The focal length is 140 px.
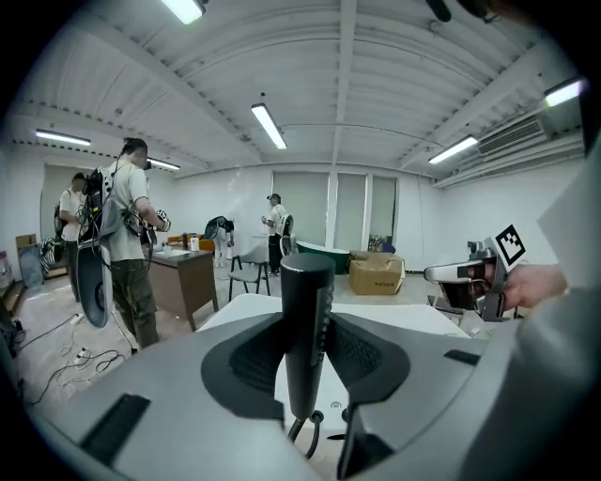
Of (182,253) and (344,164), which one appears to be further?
(344,164)

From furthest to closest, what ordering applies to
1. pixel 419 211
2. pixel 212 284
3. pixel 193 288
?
1. pixel 419 211
2. pixel 212 284
3. pixel 193 288

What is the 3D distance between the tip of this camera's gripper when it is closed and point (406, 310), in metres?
1.112

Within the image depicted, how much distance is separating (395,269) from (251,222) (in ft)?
11.711

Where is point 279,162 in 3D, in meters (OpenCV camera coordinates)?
(-0.599, -2.064, 3.341)

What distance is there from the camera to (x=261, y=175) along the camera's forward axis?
3.649 meters

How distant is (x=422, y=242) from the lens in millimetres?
3186

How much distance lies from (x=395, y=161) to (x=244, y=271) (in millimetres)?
4121

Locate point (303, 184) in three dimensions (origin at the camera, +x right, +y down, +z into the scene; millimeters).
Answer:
(28, -1582, 3659)

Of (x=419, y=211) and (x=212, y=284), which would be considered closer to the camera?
(x=212, y=284)

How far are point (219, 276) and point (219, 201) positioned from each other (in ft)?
8.139

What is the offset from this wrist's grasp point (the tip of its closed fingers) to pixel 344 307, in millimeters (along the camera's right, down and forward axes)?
(273, 384, 788)

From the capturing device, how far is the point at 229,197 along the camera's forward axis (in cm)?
381.7

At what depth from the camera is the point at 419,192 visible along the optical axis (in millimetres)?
3095

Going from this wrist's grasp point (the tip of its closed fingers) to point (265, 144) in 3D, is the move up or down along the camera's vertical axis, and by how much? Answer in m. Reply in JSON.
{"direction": "up", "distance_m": 2.301}

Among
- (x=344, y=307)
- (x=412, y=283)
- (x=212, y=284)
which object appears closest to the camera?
(x=344, y=307)

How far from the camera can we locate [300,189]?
3.685 meters

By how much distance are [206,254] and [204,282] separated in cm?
30.2

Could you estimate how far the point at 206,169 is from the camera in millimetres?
3578

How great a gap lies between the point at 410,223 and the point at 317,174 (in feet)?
9.188

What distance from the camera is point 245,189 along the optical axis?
147.25 inches

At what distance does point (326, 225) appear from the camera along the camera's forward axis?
3.671 m

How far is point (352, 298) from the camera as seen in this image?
7.049 ft

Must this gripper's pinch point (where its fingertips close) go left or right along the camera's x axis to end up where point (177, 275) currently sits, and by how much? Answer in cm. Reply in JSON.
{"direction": "left", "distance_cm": 111.8}

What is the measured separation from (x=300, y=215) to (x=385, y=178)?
8.439ft

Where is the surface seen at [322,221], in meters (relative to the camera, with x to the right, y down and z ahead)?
(0.523, -0.585, 3.705)

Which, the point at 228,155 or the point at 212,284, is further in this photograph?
the point at 228,155
